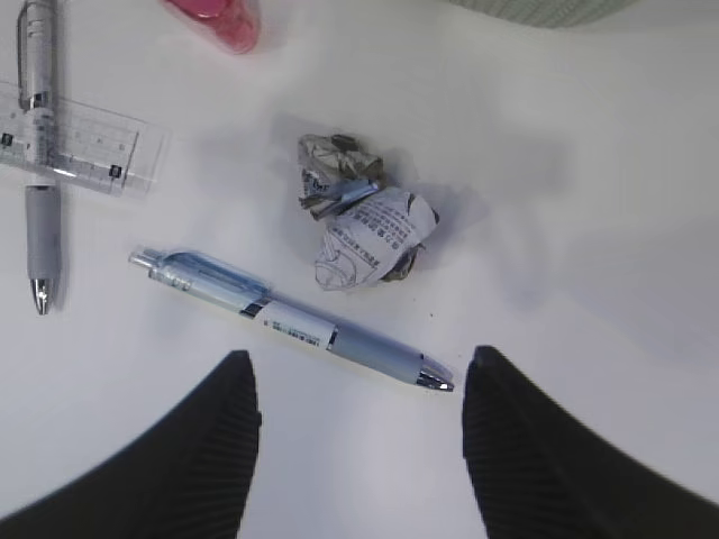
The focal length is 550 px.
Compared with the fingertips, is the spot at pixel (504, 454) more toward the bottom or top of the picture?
Bottom.
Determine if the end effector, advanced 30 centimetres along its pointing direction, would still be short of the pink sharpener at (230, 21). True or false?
False.
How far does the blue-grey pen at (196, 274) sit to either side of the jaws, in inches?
2.6 inches left.
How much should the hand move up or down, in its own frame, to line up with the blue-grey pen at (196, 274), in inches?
1.4 inches down.
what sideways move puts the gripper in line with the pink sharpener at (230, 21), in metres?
0.046 metres left.
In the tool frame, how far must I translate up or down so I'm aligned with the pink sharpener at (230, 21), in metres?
0.064 metres up.
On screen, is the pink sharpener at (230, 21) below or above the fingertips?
Above.
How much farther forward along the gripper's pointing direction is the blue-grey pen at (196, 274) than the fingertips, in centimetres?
Approx. 11.3 centimetres.
